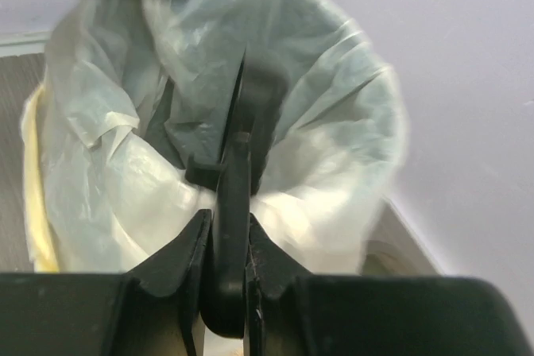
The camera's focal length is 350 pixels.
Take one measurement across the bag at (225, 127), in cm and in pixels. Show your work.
Actual size ≈ 26.4 cm
Edge pixels: (22, 126), (405, 128)
Apparent size = √((405 − 22)² + (128 − 126)²) = 383 px
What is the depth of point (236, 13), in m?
0.29
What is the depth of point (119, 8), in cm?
23.1
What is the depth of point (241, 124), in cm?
18.2
